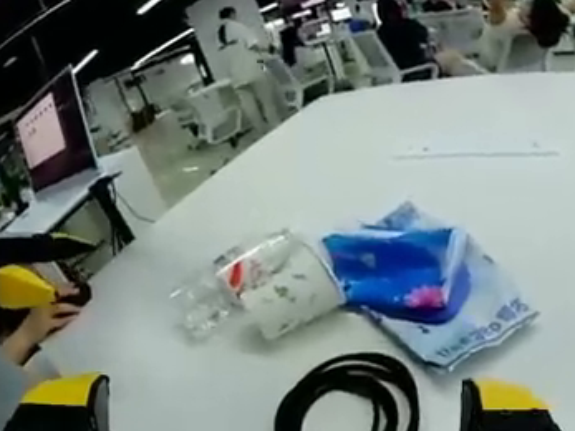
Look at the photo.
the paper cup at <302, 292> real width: 5.3 cm
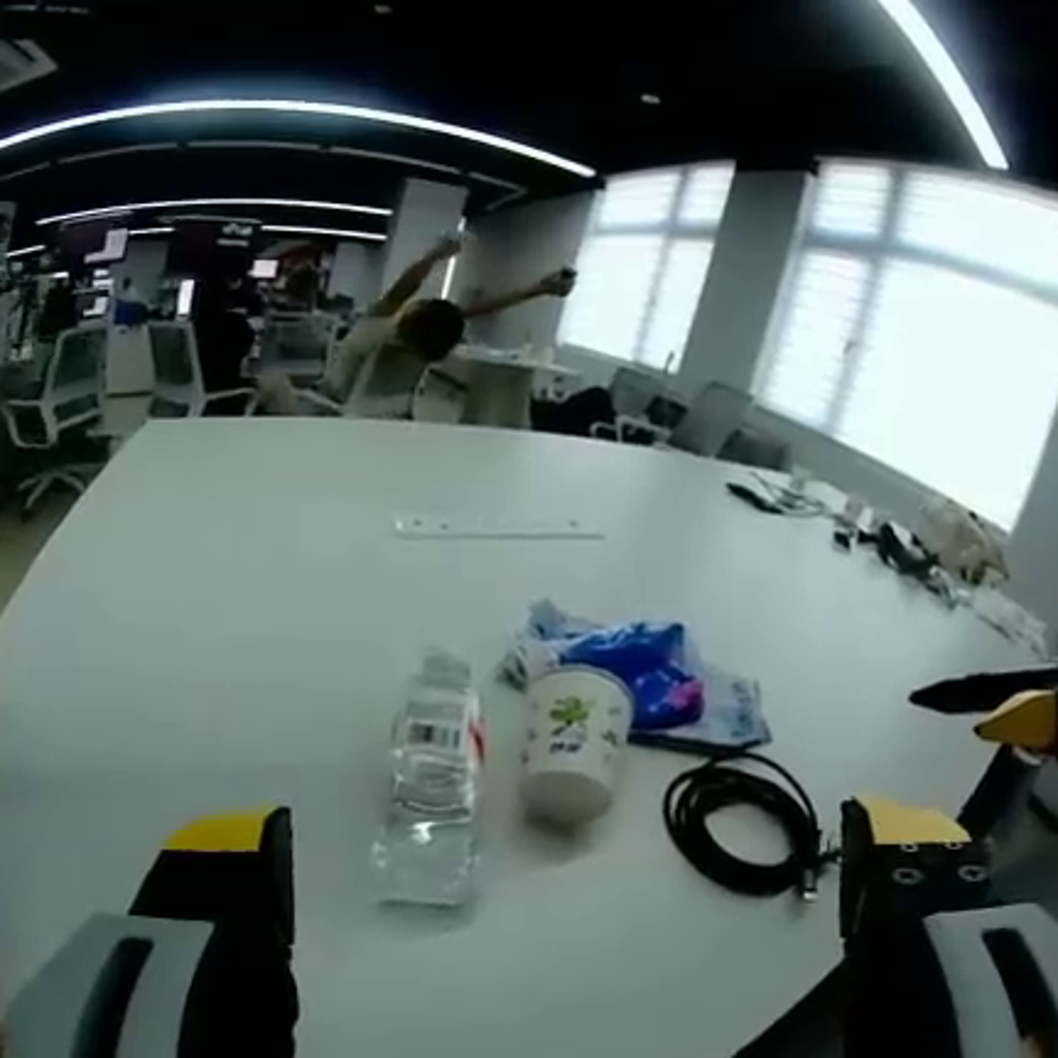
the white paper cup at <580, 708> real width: 5.6 cm
